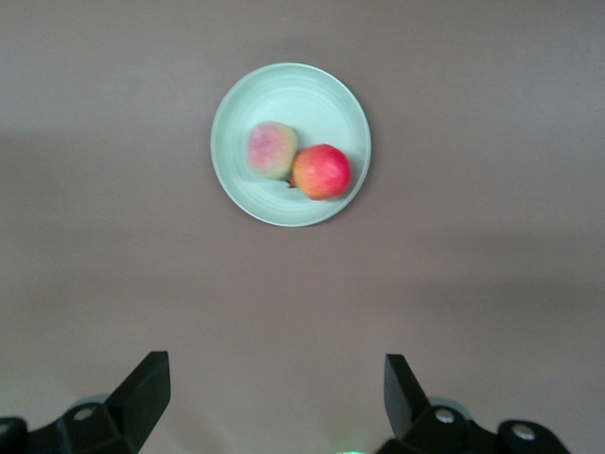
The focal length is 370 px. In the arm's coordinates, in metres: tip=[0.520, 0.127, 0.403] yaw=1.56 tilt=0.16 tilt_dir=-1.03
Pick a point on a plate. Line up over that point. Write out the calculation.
Plate: pixel (284, 91)
Spot straight below the gripper: (330, 217)
Error right in the picture ≈ -0.069 m
Error up in the picture ≈ 0.180 m
Picture right, in the arm's axes = (cos(yaw), sin(yaw)) = (cos(1.56), sin(1.56)) = (0.011, 1.000)
Picture up, in the arm's axes = (-sin(yaw), cos(yaw)) = (-1.000, 0.011)
Move = error right * picture right + error up * picture up = -0.069 * (0.011, 1.000) + 0.180 * (-1.000, 0.011) = (-0.181, -0.067) m
Goal = tip + move = (0.520, 0.127) + (-0.181, -0.067) = (0.339, 0.060) m
Distance to move = sqrt((-0.181)^2 + (-0.067)^2) = 0.193 m
Lined up to begin with (within 0.02 m)? 0.193 >= 0.02, so no
